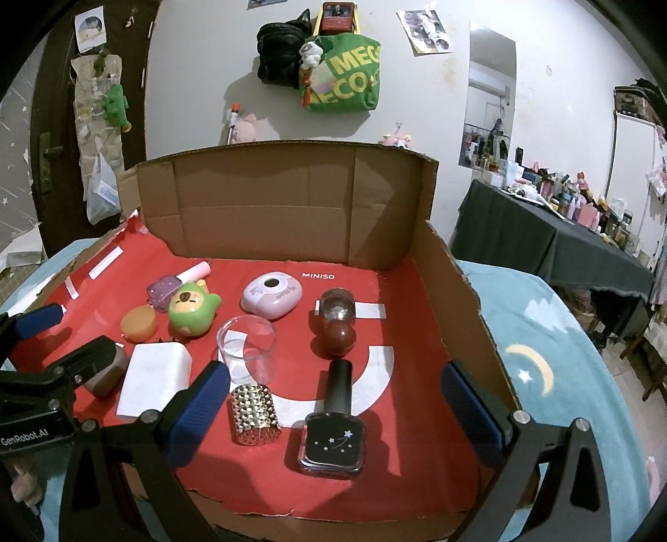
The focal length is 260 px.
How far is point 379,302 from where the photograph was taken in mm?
244

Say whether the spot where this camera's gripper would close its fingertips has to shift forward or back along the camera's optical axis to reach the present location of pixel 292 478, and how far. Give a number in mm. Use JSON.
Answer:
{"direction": "back", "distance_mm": 19}

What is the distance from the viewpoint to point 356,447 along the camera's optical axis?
111 millimetres

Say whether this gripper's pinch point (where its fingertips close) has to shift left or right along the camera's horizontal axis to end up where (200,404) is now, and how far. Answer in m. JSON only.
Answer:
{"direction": "left", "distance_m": 0.049}

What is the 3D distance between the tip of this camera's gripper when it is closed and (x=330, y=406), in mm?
30

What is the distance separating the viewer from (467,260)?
3.760ft

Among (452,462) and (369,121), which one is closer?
(452,462)

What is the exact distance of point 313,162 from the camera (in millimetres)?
229

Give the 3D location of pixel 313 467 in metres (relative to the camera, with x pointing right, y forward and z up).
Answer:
(-0.010, 0.102, -0.087)

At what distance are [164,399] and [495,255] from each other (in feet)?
3.653

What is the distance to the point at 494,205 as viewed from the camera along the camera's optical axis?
0.897 m

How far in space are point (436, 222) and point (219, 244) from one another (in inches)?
47.81

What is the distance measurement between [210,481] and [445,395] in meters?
0.131

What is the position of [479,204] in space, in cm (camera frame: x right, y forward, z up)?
(68.9, 102.7, 40.0)

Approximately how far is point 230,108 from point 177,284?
1197 mm

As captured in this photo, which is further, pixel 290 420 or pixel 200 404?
pixel 290 420

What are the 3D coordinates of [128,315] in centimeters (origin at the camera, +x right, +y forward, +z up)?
(-18.5, 17.4, -2.4)

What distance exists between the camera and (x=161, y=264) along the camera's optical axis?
0.884 ft

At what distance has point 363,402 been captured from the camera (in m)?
0.155

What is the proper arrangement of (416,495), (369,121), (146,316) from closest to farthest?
(416,495), (146,316), (369,121)

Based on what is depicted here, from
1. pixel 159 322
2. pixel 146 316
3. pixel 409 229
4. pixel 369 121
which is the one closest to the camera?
pixel 146 316

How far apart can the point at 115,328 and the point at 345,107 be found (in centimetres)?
108.6

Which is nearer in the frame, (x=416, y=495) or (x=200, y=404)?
(x=200, y=404)

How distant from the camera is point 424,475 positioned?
110mm

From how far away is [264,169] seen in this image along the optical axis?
235mm

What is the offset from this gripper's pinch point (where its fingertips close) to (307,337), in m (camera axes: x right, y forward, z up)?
(-0.023, 0.073, -0.003)

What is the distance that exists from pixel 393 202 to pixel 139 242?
0.311 meters
